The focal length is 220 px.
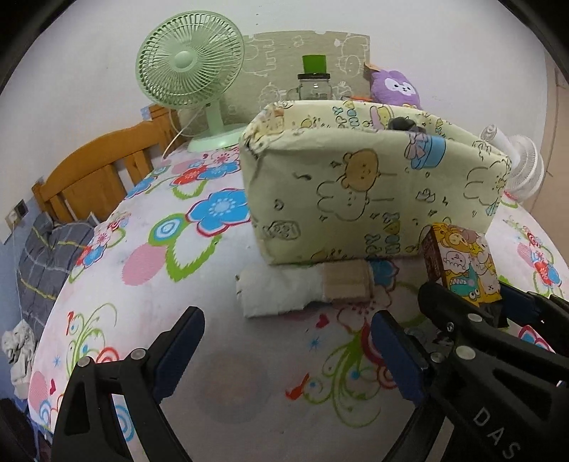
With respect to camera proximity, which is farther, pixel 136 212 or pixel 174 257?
pixel 136 212

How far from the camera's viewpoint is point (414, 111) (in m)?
0.192

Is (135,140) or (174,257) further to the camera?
(135,140)

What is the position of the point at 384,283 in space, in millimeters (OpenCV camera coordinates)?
(70, 25, 144)

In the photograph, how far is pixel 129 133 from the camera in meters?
0.470

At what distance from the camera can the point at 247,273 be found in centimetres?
13.9

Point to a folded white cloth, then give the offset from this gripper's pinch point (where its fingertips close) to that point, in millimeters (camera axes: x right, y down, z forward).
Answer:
(281, 291), offset (-3, -9, -1)

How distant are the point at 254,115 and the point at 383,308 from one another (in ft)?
1.936

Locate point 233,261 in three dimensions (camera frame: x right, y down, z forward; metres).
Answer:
(-0.043, 0.011, 0.174)

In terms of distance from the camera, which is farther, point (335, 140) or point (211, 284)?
point (211, 284)

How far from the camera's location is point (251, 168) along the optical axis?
10.3cm

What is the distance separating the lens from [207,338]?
126 mm

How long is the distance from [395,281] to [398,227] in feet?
0.132

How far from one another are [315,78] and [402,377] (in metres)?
0.498

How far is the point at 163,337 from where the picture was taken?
0.078 metres

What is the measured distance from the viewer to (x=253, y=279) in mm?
134

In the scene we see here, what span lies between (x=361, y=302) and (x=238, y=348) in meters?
0.084

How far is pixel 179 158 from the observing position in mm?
413
